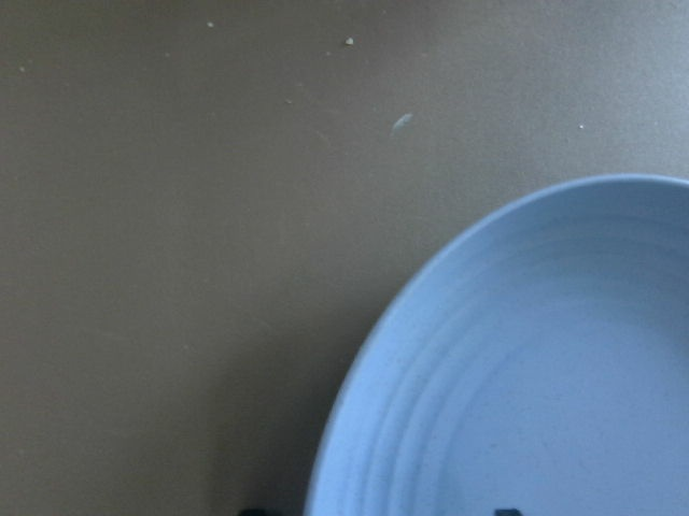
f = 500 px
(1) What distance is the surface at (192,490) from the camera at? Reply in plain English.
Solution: Roughly 143 millimetres from the viewpoint.
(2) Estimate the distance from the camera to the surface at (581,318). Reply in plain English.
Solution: Somewhere near 178 millimetres.
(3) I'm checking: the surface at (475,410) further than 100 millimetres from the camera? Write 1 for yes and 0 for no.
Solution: 1
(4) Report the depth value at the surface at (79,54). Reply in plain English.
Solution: About 158 millimetres.
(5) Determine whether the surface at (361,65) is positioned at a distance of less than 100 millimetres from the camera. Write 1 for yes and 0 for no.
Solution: 0
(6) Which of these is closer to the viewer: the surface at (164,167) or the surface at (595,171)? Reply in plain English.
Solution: Looks like the surface at (164,167).
